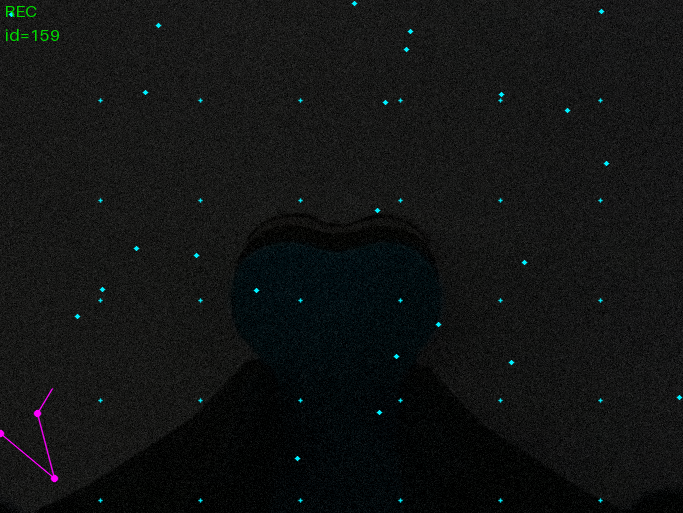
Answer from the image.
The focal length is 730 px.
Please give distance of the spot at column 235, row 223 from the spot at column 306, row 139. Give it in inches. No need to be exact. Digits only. 1
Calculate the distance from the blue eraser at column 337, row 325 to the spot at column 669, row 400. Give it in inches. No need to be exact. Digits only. 3
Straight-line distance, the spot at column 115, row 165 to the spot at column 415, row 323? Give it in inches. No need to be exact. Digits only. 3
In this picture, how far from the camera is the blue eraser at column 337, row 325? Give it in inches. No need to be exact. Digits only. 5
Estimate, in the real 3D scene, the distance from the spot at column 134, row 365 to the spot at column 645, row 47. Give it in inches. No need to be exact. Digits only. 5
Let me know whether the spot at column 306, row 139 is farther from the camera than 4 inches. Yep
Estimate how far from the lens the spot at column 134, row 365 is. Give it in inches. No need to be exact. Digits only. 6
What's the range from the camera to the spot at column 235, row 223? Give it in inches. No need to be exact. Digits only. 6
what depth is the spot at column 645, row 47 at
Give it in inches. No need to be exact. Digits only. 5
